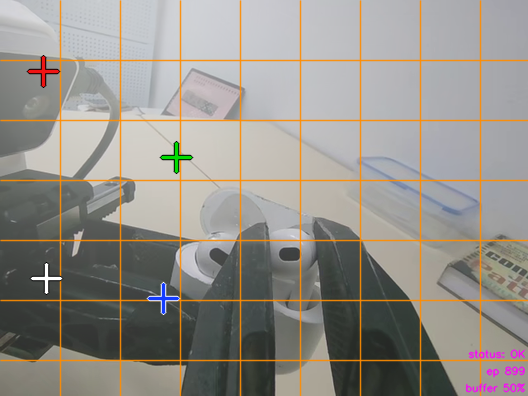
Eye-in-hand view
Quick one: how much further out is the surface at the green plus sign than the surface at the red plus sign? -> 455 millimetres
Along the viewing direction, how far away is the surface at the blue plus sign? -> 94 millimetres
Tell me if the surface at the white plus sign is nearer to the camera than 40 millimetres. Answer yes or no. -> no
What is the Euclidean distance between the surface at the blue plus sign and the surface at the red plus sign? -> 83 millimetres
